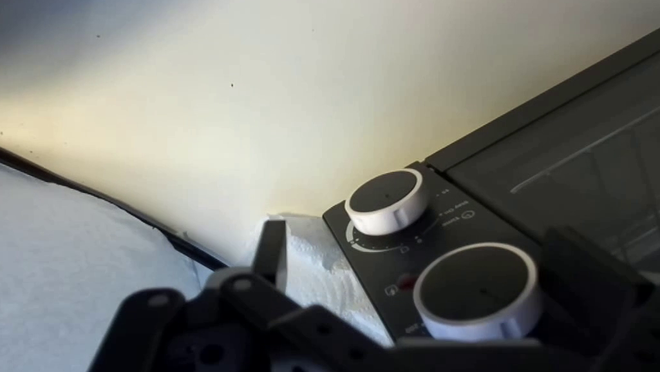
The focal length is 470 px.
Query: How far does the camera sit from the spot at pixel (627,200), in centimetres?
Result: 23.8 centimetres
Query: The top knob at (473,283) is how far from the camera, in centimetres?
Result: 16.0 centimetres
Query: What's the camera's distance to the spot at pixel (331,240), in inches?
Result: 11.6 inches
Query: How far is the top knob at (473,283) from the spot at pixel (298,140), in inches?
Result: 6.3 inches
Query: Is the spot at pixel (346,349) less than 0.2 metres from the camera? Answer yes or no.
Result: yes
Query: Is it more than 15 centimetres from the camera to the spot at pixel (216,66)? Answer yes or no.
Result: yes
